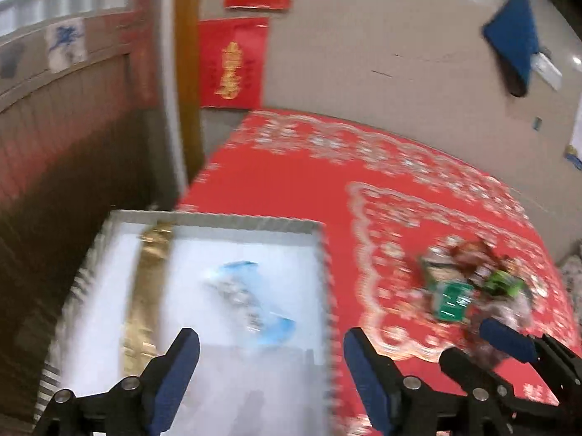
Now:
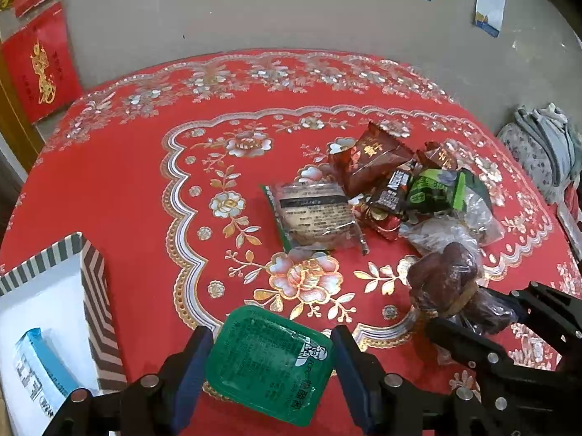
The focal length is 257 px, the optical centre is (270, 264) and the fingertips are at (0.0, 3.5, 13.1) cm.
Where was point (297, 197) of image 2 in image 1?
[436, 262]
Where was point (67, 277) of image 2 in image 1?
[286, 244]
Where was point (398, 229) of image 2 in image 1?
[475, 301]
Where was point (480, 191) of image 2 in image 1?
[527, 294]
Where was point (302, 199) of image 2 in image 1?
[439, 263]
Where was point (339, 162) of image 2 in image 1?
[453, 250]
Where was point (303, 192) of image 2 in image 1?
[439, 259]
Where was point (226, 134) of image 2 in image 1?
[390, 204]
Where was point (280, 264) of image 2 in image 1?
[417, 294]
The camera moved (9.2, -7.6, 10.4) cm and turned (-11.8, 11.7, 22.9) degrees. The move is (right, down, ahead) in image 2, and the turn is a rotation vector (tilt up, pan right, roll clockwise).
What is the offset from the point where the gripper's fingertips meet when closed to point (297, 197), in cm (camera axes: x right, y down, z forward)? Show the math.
Match in image 1: (436, 262)
Lens distortion: too large to triangulate
Depth by eye ≈ 17.0 cm
Right of the camera ≈ 1.8 cm
Down from the camera ≈ -4.6 cm
From the fingertips = (right, down, depth) − fingertips = (1.8, -4.6, 17.0) − (0.0, 3.5, 13.1) = (1.8, -8.1, 3.9) cm
Between the fingers? no
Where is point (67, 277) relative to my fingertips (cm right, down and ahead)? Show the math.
Match in image 1: (286, 244)
Lens distortion: too large to triangulate
Depth by eye ≈ 15.0 cm
Right of the camera ≈ -15.5 cm
Down from the camera ≈ 1.0 cm
From the fingertips = (right, down, depth) − fingertips = (-15.5, 1.0, 15.0) − (0.0, 3.5, 13.1) = (-15.5, -2.5, 1.9) cm
Between the fingers? no
